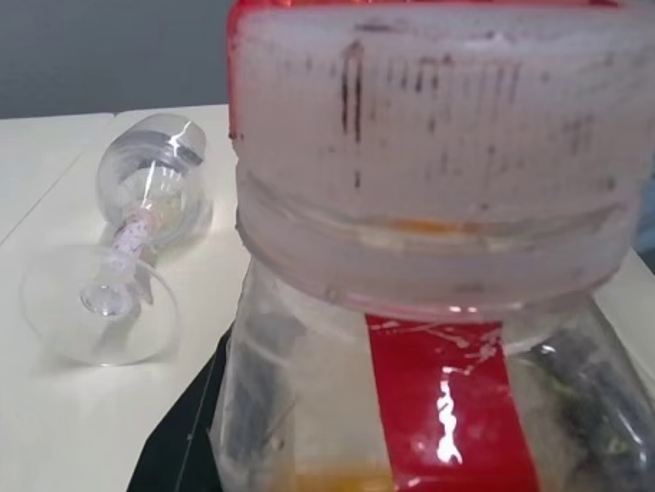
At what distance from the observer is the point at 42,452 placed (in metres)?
0.24

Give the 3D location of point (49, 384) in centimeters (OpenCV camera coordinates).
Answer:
(-13.3, 6.7, 27.1)

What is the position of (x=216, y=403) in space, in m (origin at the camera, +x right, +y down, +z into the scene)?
(-0.014, 0.020, 0.072)

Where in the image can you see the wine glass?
[128, 256]

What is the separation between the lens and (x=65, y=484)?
8.81 inches

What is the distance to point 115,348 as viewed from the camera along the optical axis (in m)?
0.28

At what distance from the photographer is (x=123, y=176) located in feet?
1.16

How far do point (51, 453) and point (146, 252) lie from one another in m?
0.13

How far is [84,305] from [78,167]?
22.4cm

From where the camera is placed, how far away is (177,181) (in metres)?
0.37

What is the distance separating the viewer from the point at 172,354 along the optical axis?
279 millimetres

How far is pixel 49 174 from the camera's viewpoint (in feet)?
1.58

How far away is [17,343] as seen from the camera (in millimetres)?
297
